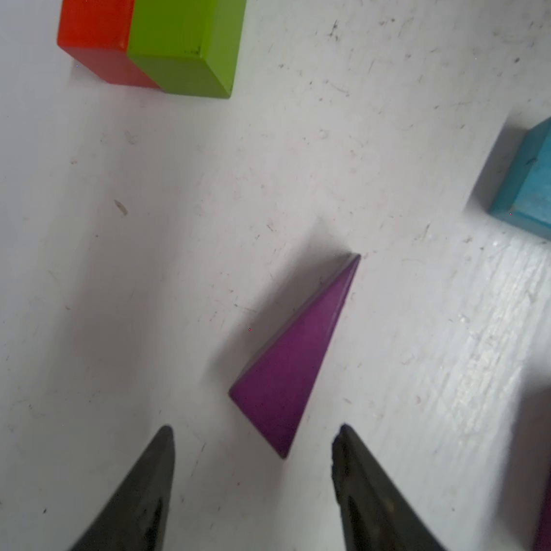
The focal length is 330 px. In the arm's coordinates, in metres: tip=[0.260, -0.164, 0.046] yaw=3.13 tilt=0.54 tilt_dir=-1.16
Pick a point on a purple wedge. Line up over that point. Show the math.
Purple wedge: at (293, 356)
Going straight down, the gripper lands at: (259, 425)
Offset right in the picture ≈ 0.011 m
Offset up in the picture ≈ 0.021 m
Picture right, in the arm's axes = (cos(yaw), sin(yaw)) = (cos(3.13), sin(3.13)) = (-1.000, 0.012)
Picture up, in the arm's axes = (-sin(yaw), cos(yaw)) = (-0.012, -1.000)
Move = offset right × picture right + offset up × picture up = 0.011 × (-1.000, 0.012) + 0.021 × (-0.012, -1.000) = (-0.011, -0.021) m
Goal = tip + move = (0.260, -0.164) + (-0.011, -0.021) = (0.249, -0.185) m
Length of the move = √((-0.011)² + (-0.021)²) = 0.024 m
Already lined up (within 0.02 m)? 0.024 ≥ 0.02, so no
